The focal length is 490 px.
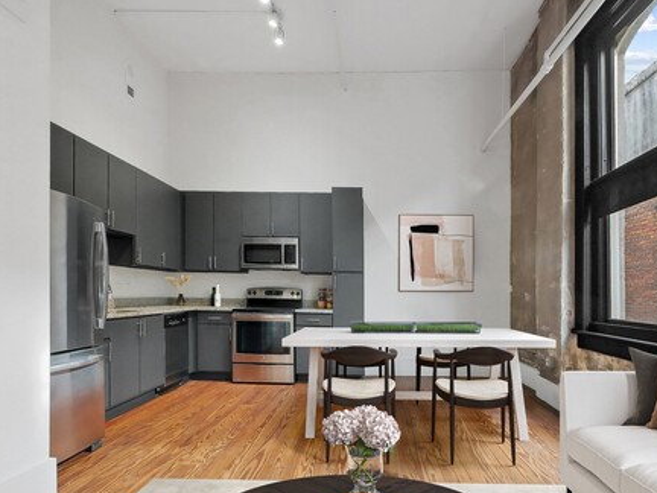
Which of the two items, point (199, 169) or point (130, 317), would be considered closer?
point (130, 317)

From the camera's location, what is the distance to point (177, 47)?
5.86 meters

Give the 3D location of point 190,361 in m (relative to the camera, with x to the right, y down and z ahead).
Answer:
(-1.61, 1.36, 5.73)

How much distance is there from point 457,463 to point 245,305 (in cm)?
379

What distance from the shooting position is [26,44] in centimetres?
255

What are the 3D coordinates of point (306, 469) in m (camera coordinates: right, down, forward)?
(-0.14, 1.38, 2.92)

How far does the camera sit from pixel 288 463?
3.04 meters

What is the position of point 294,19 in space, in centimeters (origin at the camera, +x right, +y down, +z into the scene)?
(-33, -222, 514)

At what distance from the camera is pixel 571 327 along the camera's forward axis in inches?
165

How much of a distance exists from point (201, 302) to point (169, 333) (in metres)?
1.07

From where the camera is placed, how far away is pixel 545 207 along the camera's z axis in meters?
4.72

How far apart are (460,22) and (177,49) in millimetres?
3118

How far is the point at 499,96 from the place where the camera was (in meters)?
6.23

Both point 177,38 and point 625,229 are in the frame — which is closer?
point 625,229

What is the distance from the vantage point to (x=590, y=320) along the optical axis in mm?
4065

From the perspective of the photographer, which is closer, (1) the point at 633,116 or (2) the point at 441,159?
(1) the point at 633,116

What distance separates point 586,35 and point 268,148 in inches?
143

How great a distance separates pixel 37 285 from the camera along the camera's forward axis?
251cm

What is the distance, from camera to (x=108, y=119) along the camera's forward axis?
4990mm

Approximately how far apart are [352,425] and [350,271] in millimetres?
4222

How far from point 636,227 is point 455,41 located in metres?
2.98
